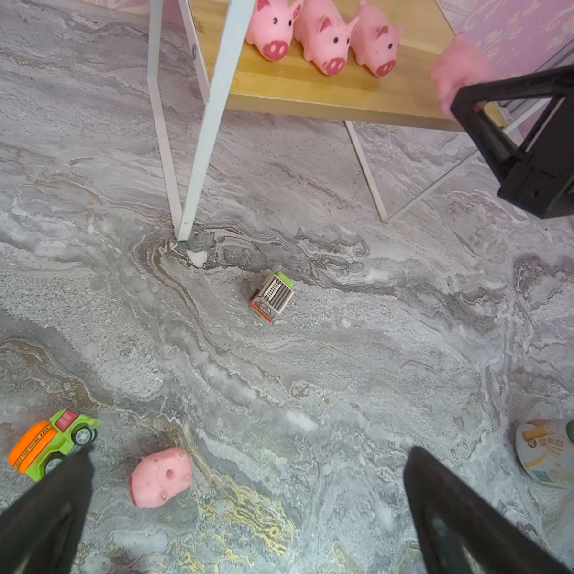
Does the extended centerline of the gripper come within 5 centimeters of the brown-green truck at pixel 271,297? Yes or no?
=> No
How far left/right must the TCP travel to sit in line with the orange-green truck at pixel 54,444? A rough figure will do. Use a full sentence.
=> Centering the tool tip on the orange-green truck at pixel 54,444 calls for a sideways translation of 13 centimeters to the left.
If the hand keeps moving straight where it points, how far until the fingertips are level with the orange-green truck at pixel 54,444? A rough figure will do. Use a full sentence.
=> In the pointing direction, the distance still to close between the jaws and the orange-green truck at pixel 54,444 is 8 centimeters.
How far to go forward till I'm level with the brown-green truck at pixel 271,297? A rough figure will do. Use a full sentence.
=> Looking down the gripper's axis, the fingertips are behind the brown-green truck at pixel 271,297 by 20 centimeters.
